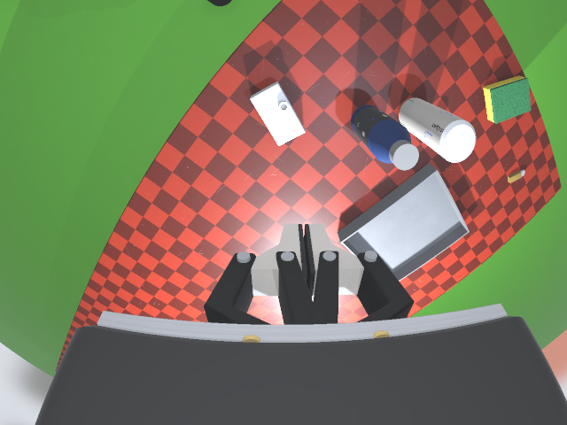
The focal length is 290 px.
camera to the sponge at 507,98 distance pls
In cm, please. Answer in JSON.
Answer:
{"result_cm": 34.8}
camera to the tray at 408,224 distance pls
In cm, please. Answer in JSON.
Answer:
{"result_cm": 50.0}
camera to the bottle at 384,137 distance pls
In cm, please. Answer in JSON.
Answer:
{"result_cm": 29.8}
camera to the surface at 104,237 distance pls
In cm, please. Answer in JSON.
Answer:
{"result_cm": 130.0}
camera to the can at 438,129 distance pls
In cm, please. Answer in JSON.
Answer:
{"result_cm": 28.6}
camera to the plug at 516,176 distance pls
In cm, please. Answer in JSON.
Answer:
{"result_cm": 44.2}
